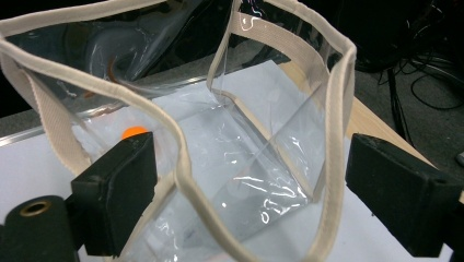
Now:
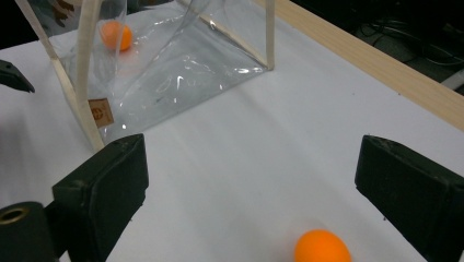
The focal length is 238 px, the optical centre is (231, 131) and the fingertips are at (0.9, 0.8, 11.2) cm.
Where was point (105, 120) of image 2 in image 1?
out of view
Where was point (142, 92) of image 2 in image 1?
[173, 220]
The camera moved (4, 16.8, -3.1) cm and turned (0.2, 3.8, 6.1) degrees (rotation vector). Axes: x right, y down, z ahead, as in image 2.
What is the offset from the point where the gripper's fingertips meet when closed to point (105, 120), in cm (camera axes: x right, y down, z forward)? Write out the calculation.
Same point in image 1: out of view, so can't triangulate
Depth by eye ≈ 24.7 cm
Right of the camera = (x − centre x) × depth ÷ focal length = (105 − 231) × 24.7 ÷ 238 = -13.1 cm
Down from the camera = (y − centre y) × depth ÷ focal length = (120 − 131) × 24.7 ÷ 238 = -1.1 cm
Offset = (right, down, depth) − fingertips = (-13.1, -1.1, 24.7) − (0.9, 0.8, 11.2) = (-14.0, -1.9, 13.5) cm
Between the fingers? no
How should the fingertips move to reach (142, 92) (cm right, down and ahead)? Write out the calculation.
Same point in image 1: (173, 220)
Lens distortion: small
With the camera's turn undone = (173, 220) rotated by (-0.2, -3.8, -6.1) degrees = (166, 229)
Disparity in y = 229 − 92 = 137 px
Pixels from centre = 229 − 131 = 98 px
Depth = (focal length × move down − pixels from centre × move ahead) ÷ disparity = (238 × 16.8 − 98 × (-3.1)) ÷ 137 = (3998.4 − (-303.8)) ÷ 137 = 4302.2 ÷ 137 = 31.4 cm
Right of the camera = (x − centre x) × depth ÷ focal length = (142 − 231) × 31.4 ÷ 238 = -11.7 cm
Down from the camera = (y − centre y) × depth ÷ focal length = (92 − 131) × 31.4 ÷ 238 = -5.1 cm
Offset = (right, down, depth) − fingertips = (-11.7, -5.1, 31.4) − (0.9, 0.8, 11.2) = (-12.6, -5.9, 20.2) cm
Between the fingers? no
